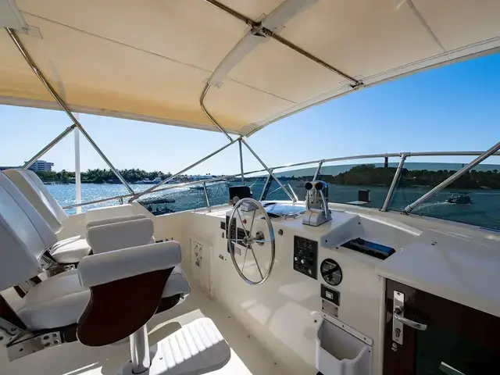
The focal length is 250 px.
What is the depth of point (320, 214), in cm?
123.9
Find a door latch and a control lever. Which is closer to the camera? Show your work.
Door latch: pixel (401, 319), depth ≈ 77.1 cm
Control lever: pixel (316, 204), depth ≈ 130.4 cm
Comparison: 77.1 < 130.4
Closer: door latch
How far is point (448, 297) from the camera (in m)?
0.689
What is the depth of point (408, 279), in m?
0.748
